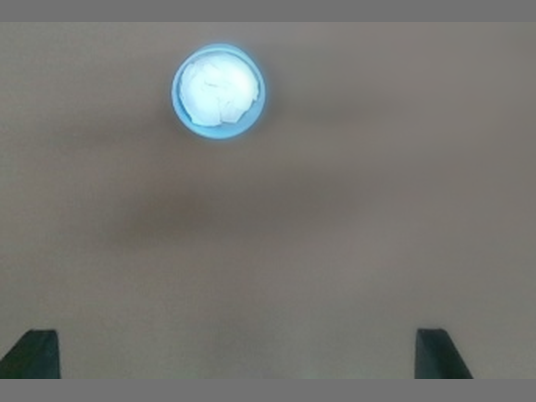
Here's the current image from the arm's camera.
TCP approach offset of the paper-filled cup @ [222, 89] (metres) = 0.387
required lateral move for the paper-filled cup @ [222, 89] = left
